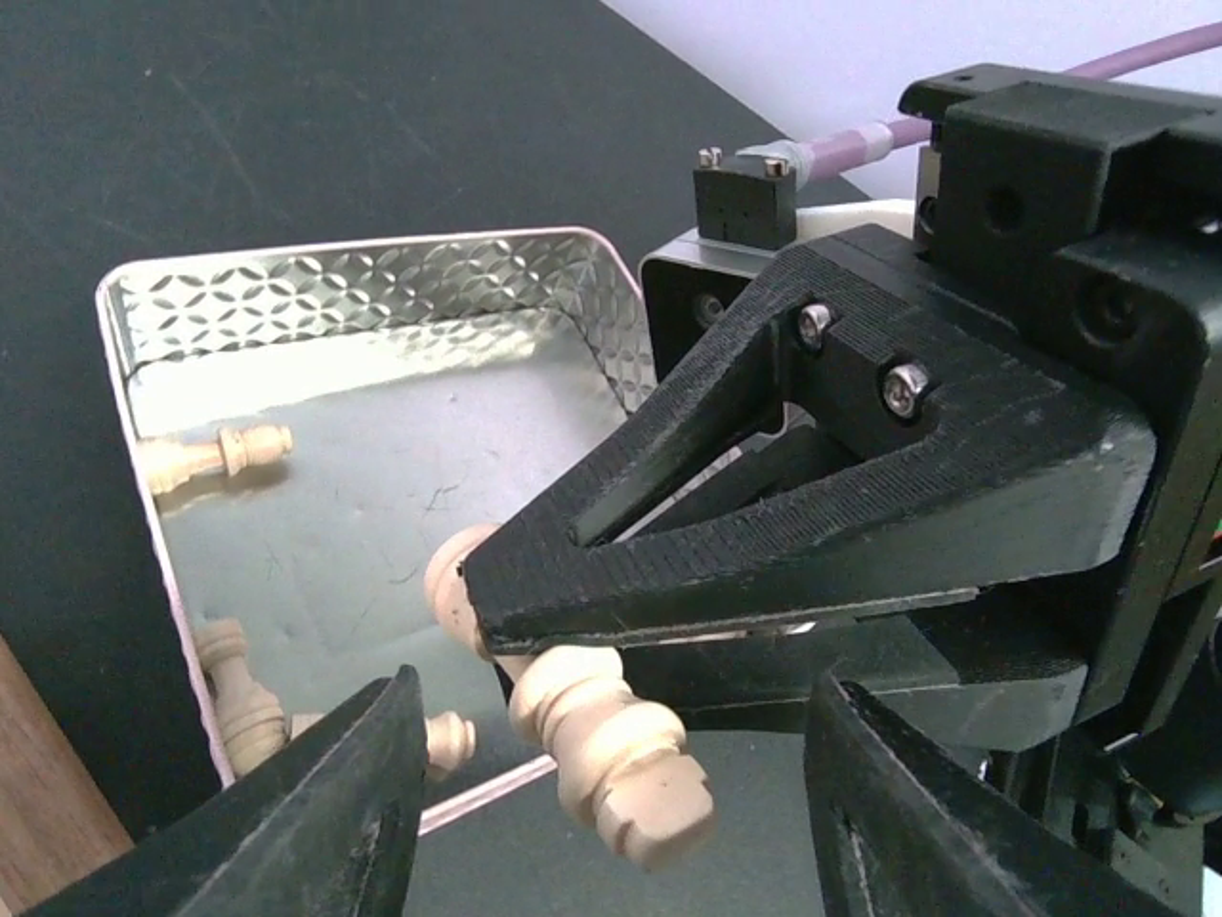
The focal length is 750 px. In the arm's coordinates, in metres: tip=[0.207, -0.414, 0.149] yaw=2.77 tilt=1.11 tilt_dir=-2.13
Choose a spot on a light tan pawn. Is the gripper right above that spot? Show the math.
Light tan pawn: pixel (172, 463)
Going straight down, the gripper lands at: (619, 722)
Gap right in the image ≈ -0.094 m
Gap up in the image ≈ 0.096 m
Image right, in the arm's axes = (cos(yaw), sin(yaw)) = (cos(2.77), sin(2.77)) = (-0.932, 0.363)
Image up, in the arm's axes = (-sin(yaw), cos(yaw)) = (-0.363, -0.932)
Move = gap right · image right + gap up · image up = -0.094 · (-0.932, 0.363) + 0.096 · (-0.363, -0.932) = (0.053, -0.124) m
Goal = tip + move = (0.207, -0.414) + (0.053, -0.124) = (0.260, -0.538) m
Distance to move = √(0.053² + (-0.124)²) = 0.135 m
Lined up (within 0.02 m)? 0.135 ≥ 0.02, so no
